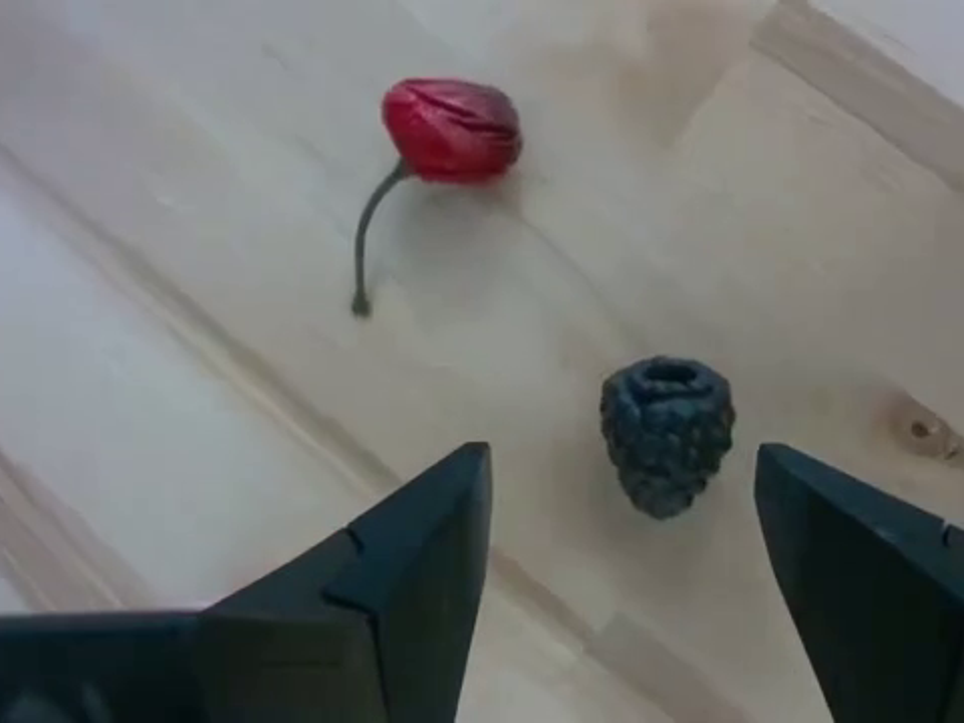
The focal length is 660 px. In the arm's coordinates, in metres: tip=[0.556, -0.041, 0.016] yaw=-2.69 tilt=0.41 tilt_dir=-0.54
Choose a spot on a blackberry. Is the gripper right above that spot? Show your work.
Blackberry: at (665, 398)
Going straight down, the gripper lands at: (641, 473)
Error right in the picture: about 0.005 m
Error up in the picture: about 0.012 m
Picture right, in the arm's axes = (cos(yaw), sin(yaw)) = (cos(-2.69), sin(-2.69)) = (-0.900, -0.436)
Picture up, in the arm's axes = (-sin(yaw), cos(yaw)) = (0.436, -0.900)
Move = error right * picture right + error up * picture up = 0.005 * (-0.900, -0.436) + 0.012 * (0.436, -0.900) = (0.001, -0.013) m
Goal = tip + move = (0.556, -0.041) + (0.001, -0.013) = (0.557, -0.054) m
Distance to move = sqrt(0.001^2 + (-0.013)^2) = 0.013 m
Lined up (within 0.02 m)? 0.013 < 0.02, so yes
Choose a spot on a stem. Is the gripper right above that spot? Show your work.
Stem: at (362, 308)
Going straight down, the gripper lands at: (641, 473)
Error right in the picture: about -0.058 m
Error up in the picture: about 0.028 m
Picture right, in the arm's axes = (cos(yaw), sin(yaw)) = (cos(-2.69), sin(-2.69)) = (-0.900, -0.436)
Picture up, in the arm's axes = (-sin(yaw), cos(yaw)) = (0.436, -0.900)
Move = error right * picture right + error up * picture up = -0.058 * (-0.900, -0.436) + 0.028 * (0.436, -0.900) = (0.064, 0.000) m
Goal = tip + move = (0.556, -0.041) + (0.064, 0.000) = (0.620, -0.041) m
Distance to move = sqrt(0.064^2 + 0.000^2) = 0.064 m
Lined up (within 0.02 m)? 0.064 >= 0.02, so no
